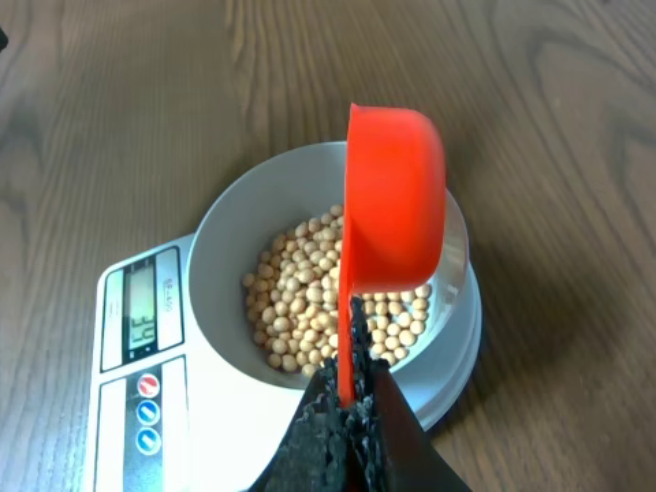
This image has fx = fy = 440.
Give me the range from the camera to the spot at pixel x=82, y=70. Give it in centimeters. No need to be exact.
45 centimeters
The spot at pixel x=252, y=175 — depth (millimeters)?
216 millimeters
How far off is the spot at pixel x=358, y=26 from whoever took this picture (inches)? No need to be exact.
16 inches
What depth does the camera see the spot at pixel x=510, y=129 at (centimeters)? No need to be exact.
31 centimeters
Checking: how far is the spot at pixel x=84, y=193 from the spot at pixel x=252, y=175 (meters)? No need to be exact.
0.21 meters
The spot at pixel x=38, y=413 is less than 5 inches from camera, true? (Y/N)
N
